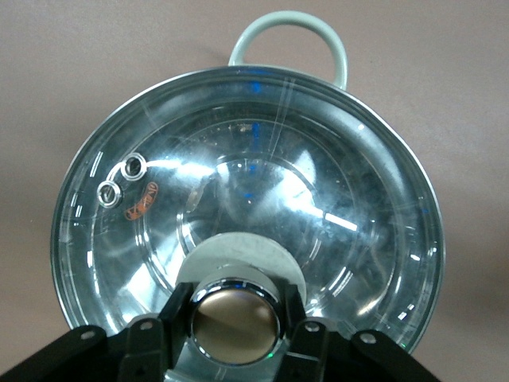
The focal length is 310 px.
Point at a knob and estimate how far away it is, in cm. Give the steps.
Position in the image: (235, 317)
Opposite edges: (228, 232), (260, 360)
Span in the image = sqrt((260 - 228)^2 + (360 - 232)^2) = 132 px
Physical span: about 5.8 cm
Distance = focal length * physical span / span in the image = 310 * 5.8 / 132 = 13.6 cm
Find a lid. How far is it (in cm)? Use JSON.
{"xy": [263, 191], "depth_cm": 18.3}
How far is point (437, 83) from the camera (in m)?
0.292
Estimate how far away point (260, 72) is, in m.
0.161
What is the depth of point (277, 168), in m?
0.181
